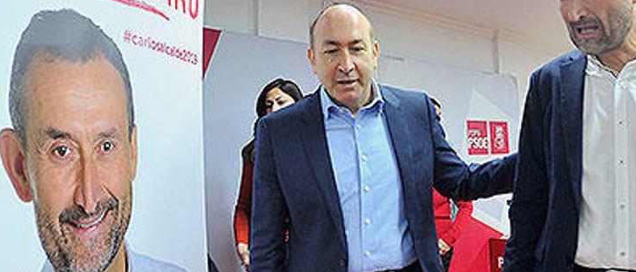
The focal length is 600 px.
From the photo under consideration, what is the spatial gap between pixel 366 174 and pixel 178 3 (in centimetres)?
73

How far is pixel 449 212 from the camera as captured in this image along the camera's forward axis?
3397 mm

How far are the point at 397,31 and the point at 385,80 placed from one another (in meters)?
0.66

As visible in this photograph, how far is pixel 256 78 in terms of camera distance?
163 inches

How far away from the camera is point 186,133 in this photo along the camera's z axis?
1.76m

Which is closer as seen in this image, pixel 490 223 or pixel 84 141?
pixel 84 141

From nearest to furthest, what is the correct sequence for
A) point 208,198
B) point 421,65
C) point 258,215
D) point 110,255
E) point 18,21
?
point 18,21 → point 110,255 → point 258,215 → point 208,198 → point 421,65

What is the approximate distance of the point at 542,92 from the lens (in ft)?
4.85

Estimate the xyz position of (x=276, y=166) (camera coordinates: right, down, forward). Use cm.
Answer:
(-11, 8, 166)

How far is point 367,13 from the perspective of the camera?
207 inches

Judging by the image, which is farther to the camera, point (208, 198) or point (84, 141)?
point (208, 198)

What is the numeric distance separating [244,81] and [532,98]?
278 cm

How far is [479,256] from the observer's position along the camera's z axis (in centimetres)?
593

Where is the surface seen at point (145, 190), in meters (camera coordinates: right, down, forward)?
(-0.42, 0.14, 1.54)

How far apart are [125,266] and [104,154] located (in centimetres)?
29

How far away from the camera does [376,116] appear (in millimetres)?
1696

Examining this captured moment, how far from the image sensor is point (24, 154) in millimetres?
1139

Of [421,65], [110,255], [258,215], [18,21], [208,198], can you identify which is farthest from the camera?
[421,65]

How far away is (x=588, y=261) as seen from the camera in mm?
1325

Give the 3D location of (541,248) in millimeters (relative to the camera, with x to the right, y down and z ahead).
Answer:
(549, 275, 1426)

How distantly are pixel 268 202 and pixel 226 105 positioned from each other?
2.36 m

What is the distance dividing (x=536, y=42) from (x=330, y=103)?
6.43m

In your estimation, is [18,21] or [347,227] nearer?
[18,21]
